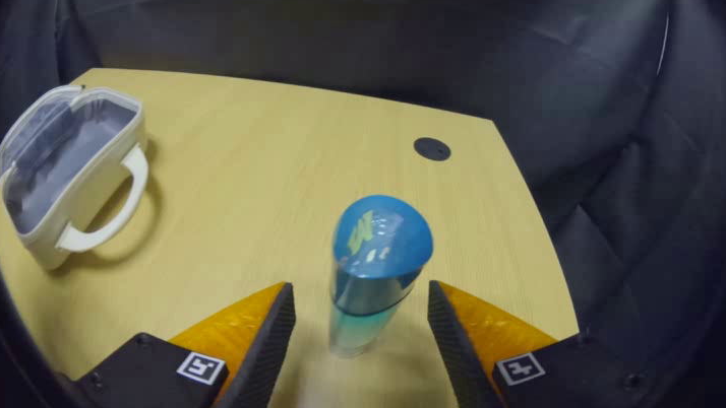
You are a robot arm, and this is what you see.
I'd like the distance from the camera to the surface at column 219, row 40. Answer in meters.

0.54 m

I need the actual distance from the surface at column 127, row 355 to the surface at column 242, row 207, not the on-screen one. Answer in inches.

11 in

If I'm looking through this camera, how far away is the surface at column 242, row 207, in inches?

13 in

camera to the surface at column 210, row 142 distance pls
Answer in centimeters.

41 cm

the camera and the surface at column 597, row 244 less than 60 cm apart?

No

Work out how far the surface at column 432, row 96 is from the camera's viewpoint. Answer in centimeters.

62 cm

